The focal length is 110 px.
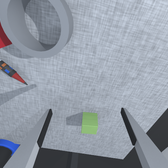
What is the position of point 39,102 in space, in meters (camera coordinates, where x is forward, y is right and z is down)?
(0.308, -0.122, 0.050)

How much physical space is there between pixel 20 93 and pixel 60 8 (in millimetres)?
235

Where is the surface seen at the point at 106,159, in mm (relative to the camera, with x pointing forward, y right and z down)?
(2177, 454, 1507)

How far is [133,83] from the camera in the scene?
10.19 inches

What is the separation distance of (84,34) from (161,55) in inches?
6.39

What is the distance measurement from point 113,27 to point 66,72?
0.438ft

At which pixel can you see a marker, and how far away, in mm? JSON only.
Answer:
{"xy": [5, 67], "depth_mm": 239}

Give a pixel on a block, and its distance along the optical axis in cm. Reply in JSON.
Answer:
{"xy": [89, 123], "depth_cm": 28.7}

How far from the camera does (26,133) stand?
0.39 m

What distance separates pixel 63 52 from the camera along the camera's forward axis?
22.9 cm

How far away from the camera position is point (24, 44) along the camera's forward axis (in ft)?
0.59

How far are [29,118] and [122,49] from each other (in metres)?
0.33

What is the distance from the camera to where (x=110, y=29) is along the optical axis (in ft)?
0.66

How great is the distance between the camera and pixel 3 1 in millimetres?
148

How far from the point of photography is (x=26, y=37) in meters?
0.20

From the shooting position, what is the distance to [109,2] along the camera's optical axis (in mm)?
178
